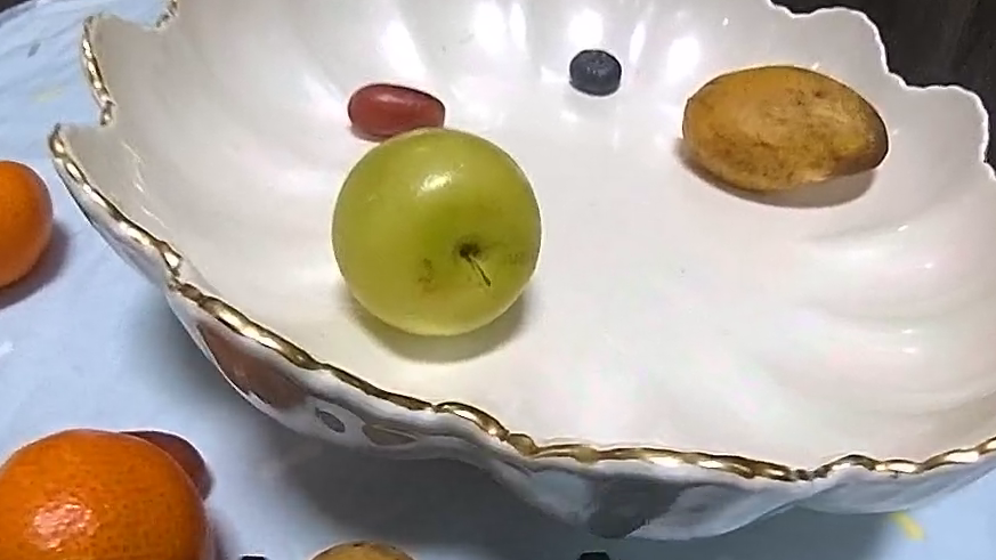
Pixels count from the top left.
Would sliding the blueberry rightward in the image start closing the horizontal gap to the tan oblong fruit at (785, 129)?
Yes.
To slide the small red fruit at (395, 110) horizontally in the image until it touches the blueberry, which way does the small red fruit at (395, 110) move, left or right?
Right.
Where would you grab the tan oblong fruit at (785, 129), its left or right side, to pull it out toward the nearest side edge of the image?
Right.
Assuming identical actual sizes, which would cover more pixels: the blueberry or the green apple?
The green apple.
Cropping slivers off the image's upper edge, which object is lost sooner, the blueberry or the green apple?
The blueberry.
